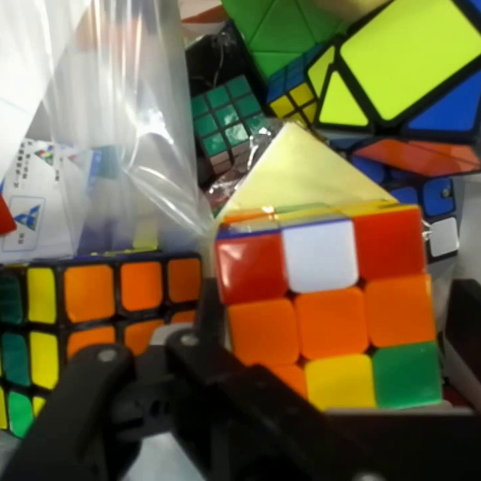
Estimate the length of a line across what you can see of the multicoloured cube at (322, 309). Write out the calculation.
Actual span ≈ 5.3 cm
Edge pixels: (228, 320), (430, 298)
Span in pixels = √((430 − 228)² + (320 − 298)²) = 203 px
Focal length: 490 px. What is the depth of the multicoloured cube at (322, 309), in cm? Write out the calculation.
Distance from the camera = focal length × actual span / span in pixels = 490 × 5.3 / 203 = 12.8 cm
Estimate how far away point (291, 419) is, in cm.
8.6
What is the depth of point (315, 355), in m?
0.13
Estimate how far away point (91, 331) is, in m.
0.13
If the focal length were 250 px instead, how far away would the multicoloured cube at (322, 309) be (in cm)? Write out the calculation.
Distance from the camera = focal length × actual span / span in pixels = 250 × 5.3 / 203 = 6.5 cm
